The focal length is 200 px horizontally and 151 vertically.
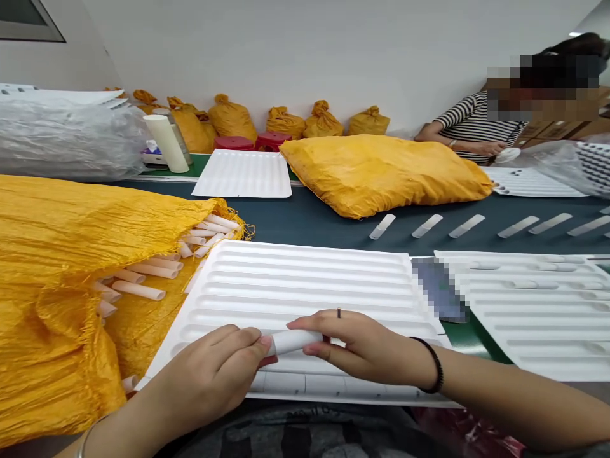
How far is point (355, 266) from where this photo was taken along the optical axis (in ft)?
1.413

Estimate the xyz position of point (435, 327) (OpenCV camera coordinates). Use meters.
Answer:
(0.219, 0.221, 0.348)

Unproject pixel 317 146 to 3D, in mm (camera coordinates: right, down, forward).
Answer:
(38, -344, 637)

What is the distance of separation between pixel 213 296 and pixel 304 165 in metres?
0.559

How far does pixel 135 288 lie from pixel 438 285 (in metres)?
0.604

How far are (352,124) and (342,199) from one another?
6.856ft

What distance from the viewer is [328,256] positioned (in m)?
0.438

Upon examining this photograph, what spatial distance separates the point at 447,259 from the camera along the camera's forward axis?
19.99 inches

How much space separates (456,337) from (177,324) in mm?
494

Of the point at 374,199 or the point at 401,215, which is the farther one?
the point at 401,215

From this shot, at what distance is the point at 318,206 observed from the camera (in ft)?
2.108

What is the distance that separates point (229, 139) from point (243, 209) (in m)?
1.416

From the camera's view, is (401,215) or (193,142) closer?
(401,215)

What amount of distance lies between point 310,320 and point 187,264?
0.324 meters

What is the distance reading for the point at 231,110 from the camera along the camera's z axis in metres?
1.818

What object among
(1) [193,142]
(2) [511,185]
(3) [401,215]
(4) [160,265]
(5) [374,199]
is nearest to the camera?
(4) [160,265]

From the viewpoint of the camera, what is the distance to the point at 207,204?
1.452ft

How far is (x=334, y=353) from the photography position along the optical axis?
0.643 ft

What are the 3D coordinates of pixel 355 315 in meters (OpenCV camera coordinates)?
(0.054, 0.125, 0.220)

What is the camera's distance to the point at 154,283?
0.370 m

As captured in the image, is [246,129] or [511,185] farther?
[246,129]

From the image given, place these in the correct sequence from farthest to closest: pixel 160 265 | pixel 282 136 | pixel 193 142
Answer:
pixel 282 136 > pixel 193 142 > pixel 160 265

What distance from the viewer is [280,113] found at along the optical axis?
1942 millimetres
